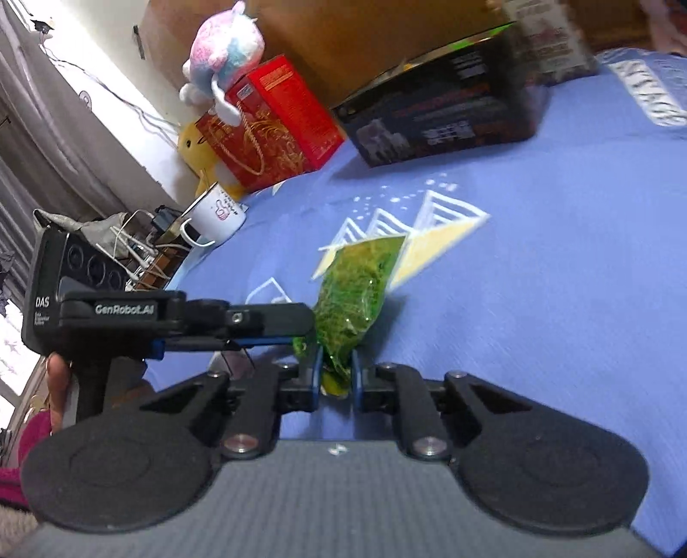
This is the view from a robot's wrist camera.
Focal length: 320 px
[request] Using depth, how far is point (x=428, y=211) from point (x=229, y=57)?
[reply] 0.408 m
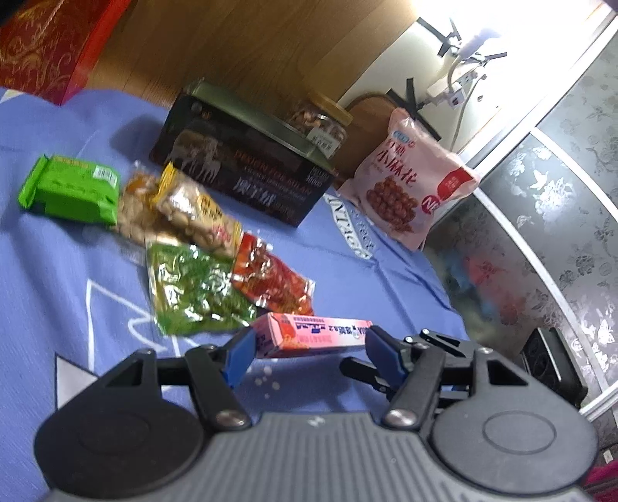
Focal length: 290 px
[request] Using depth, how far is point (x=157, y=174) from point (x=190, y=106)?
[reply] 0.075 m
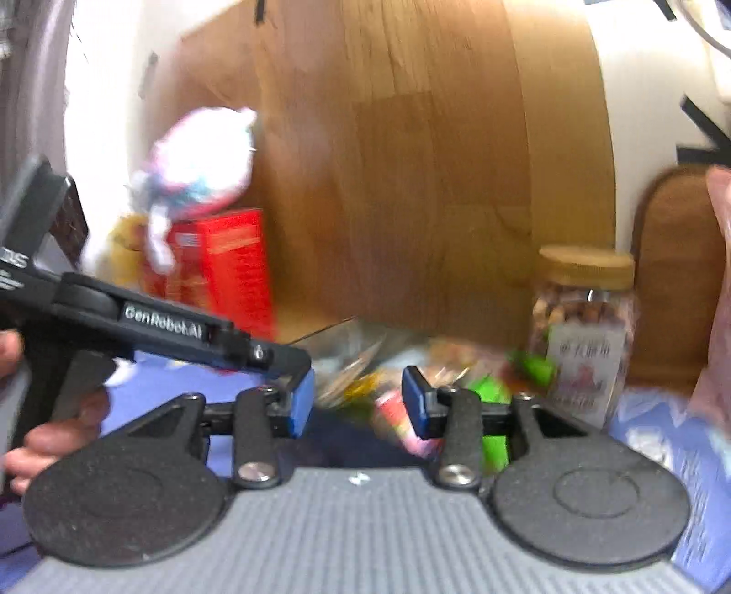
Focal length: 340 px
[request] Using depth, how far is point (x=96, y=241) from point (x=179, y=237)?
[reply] 0.448 m
